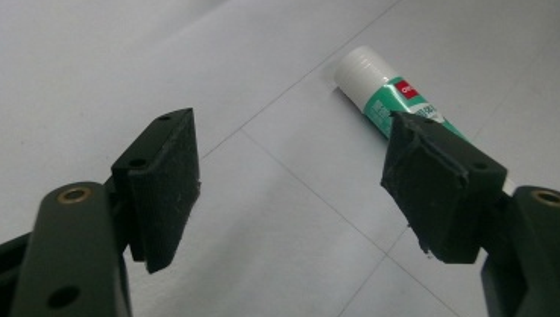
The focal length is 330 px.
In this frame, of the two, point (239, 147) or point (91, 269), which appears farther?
point (239, 147)

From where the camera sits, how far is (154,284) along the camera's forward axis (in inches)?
5.16

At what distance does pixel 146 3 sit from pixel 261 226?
6.62 inches

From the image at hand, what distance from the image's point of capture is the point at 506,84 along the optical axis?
0.656 feet

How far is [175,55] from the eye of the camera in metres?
0.193

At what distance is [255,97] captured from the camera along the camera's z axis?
182mm

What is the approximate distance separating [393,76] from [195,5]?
5.42 inches

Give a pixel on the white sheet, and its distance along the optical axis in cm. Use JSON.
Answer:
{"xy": [100, 58], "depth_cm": 18.8}

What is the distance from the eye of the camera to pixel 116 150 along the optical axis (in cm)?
15.9

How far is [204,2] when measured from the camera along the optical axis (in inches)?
8.59

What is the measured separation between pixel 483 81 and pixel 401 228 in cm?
11.3

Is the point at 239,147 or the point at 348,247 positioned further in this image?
the point at 239,147

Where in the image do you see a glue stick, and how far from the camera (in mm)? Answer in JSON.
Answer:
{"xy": [384, 93], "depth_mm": 159}

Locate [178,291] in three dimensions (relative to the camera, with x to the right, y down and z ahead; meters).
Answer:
(-0.041, 0.054, 0.130)

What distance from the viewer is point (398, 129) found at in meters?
0.102

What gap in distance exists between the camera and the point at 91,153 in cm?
15.8

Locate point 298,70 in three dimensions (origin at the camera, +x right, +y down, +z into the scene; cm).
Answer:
(1.0, -5.1, 19.4)

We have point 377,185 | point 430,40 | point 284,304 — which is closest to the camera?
point 284,304

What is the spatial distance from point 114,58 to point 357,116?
0.468 feet
